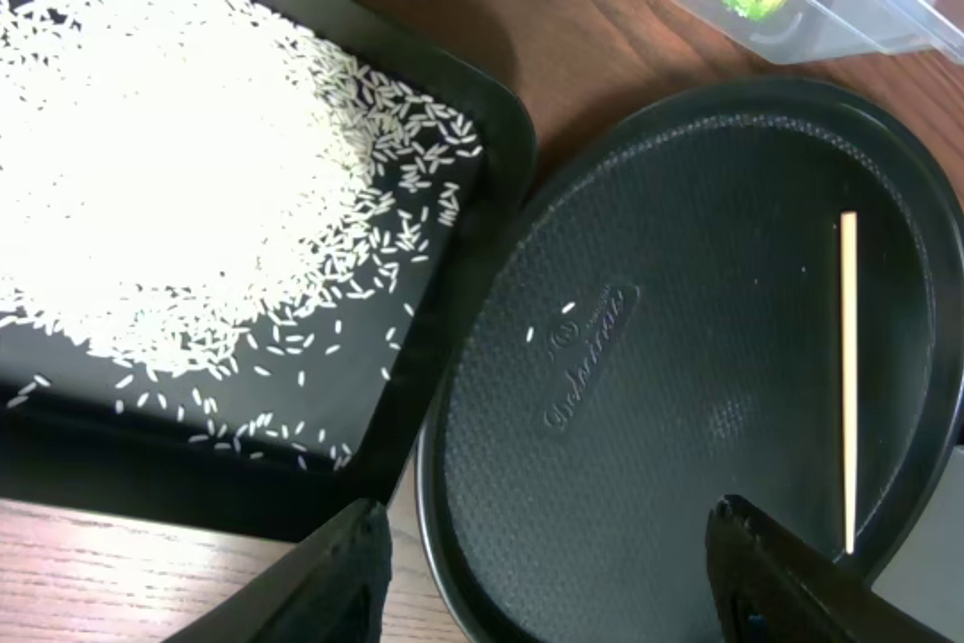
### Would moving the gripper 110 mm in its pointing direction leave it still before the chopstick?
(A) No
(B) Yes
B

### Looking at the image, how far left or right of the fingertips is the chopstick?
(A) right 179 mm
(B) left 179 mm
A

